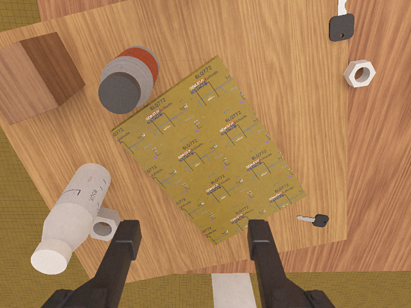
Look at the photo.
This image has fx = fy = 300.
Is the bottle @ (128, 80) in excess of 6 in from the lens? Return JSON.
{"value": true}
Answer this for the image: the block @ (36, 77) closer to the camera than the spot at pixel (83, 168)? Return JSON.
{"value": true}
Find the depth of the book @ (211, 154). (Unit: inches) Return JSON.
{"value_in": 14.2}
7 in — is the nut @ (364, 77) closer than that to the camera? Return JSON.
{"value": false}
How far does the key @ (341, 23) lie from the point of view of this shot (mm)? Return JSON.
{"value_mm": 308}
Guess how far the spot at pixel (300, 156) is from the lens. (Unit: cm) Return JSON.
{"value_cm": 38.3}
